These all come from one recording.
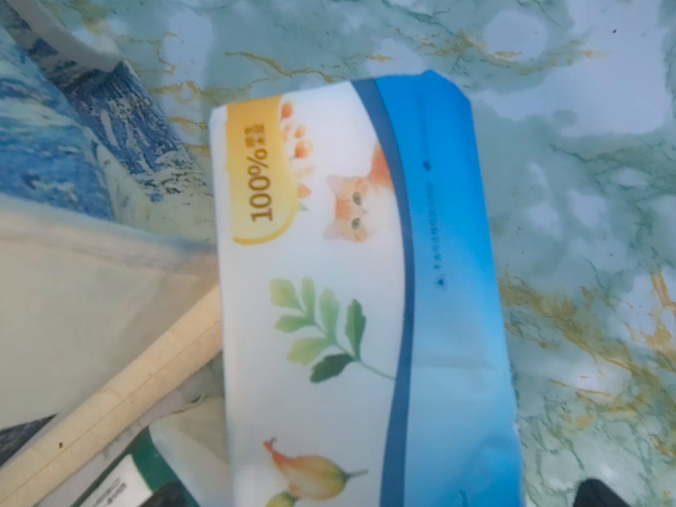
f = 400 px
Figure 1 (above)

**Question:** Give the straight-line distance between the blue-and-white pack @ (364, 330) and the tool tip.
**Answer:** 42 mm

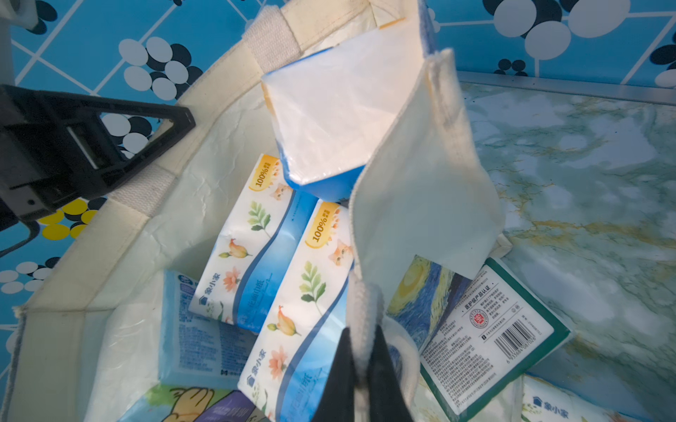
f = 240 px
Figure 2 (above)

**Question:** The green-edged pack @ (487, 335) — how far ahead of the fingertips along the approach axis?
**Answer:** 96 mm

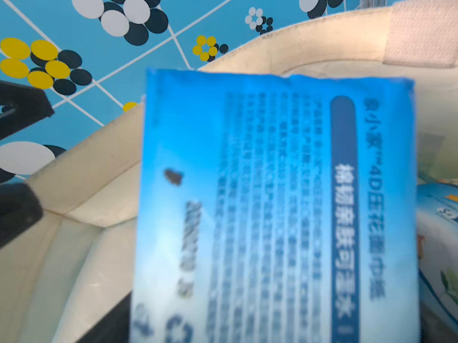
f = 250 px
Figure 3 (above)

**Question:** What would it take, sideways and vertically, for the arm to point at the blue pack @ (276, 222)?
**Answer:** right 4 mm; up 43 mm

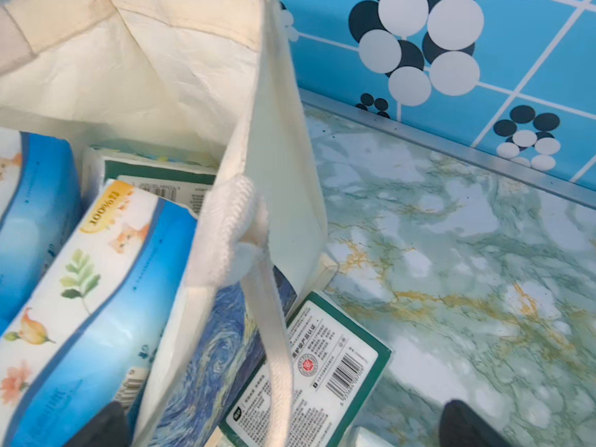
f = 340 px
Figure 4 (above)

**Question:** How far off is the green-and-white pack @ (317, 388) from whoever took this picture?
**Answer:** 294 mm

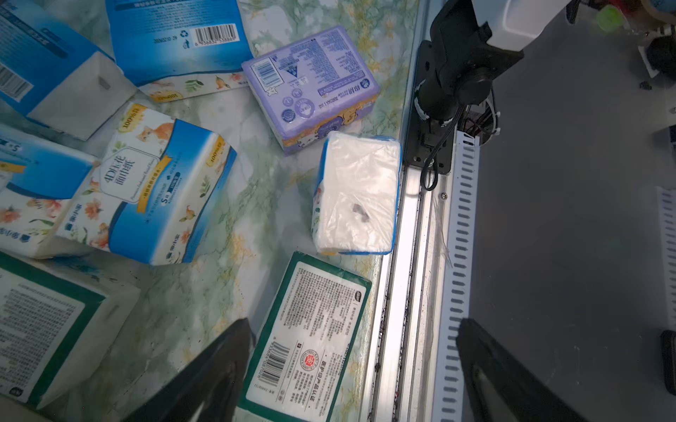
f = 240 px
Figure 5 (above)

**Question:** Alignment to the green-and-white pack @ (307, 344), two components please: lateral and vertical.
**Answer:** left 42 mm; down 140 mm

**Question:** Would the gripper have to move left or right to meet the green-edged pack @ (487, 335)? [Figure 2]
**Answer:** right

